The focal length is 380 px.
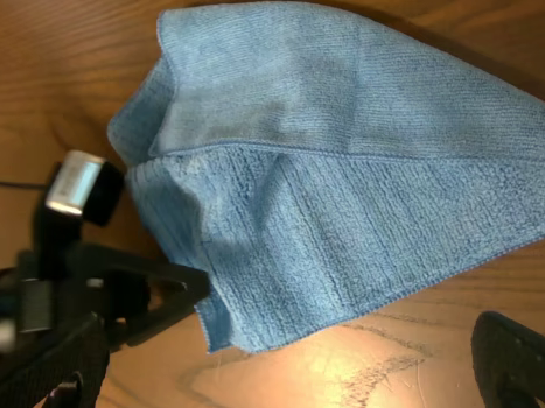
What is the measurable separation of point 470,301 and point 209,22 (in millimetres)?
235

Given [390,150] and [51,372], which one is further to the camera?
[390,150]

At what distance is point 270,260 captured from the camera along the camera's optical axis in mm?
252

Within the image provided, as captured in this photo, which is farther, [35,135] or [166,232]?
[35,135]

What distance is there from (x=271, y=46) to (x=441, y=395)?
227 mm

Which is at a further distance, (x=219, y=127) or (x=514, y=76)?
(x=219, y=127)

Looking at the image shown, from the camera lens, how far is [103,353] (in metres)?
0.10

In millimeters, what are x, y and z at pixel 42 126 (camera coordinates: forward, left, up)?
(385, 231, 78)

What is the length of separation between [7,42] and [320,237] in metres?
0.41

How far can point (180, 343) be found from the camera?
29.8 cm

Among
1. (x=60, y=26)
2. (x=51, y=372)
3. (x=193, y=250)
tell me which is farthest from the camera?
(x=60, y=26)

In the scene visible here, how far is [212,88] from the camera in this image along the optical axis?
0.27 metres

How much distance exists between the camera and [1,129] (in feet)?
1.39

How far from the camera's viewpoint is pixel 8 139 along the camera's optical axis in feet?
1.36

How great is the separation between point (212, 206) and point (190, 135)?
50 mm

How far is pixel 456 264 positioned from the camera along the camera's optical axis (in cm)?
19.3

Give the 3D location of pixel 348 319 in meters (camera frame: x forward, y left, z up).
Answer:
(0.225, -0.045, -0.069)

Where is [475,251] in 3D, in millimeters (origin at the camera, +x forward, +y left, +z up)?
(189, -104, -24)

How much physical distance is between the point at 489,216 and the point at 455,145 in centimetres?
4.4

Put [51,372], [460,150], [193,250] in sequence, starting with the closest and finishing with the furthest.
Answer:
1. [51,372]
2. [460,150]
3. [193,250]

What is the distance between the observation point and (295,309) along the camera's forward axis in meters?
0.24

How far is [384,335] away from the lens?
0.22 meters

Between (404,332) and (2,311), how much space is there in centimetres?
23.0
